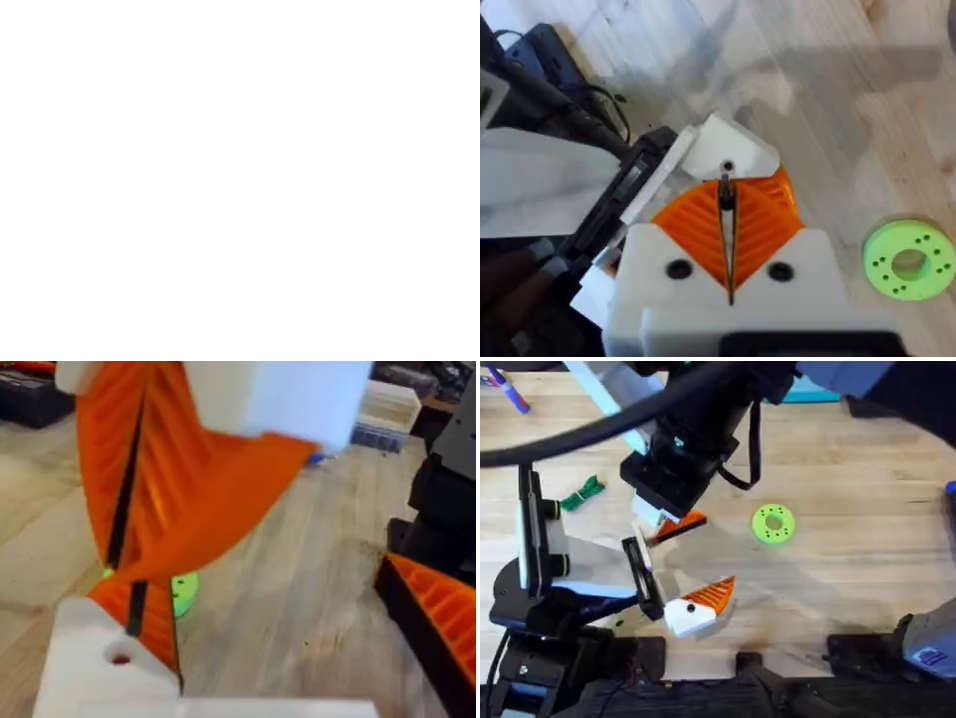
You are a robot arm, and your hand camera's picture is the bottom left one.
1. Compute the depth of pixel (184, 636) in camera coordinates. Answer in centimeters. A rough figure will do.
The depth is 36 cm.
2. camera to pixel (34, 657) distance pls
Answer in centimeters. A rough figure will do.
The depth is 31 cm.
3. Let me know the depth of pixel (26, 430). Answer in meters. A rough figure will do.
About 0.63 m from the camera.
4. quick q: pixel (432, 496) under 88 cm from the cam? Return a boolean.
true
